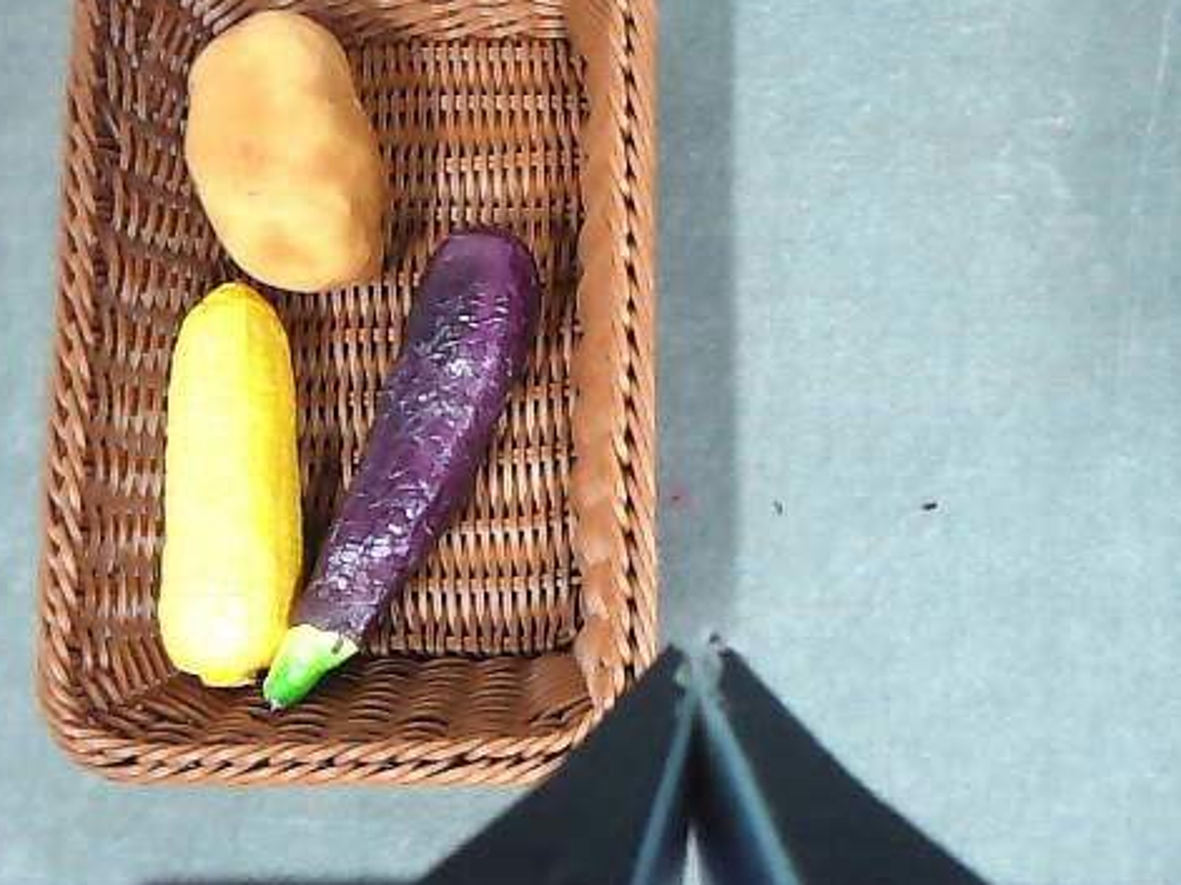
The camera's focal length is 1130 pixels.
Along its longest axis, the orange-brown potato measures 8.7 cm.
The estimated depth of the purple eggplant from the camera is 36.1 cm.
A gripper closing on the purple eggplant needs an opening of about 3.4 cm.
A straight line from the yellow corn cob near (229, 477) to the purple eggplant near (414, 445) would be 5.9 cm long.
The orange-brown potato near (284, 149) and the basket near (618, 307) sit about 11.6 cm from each other.
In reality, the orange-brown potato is 5.8 cm wide.
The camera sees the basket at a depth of 34.9 cm.
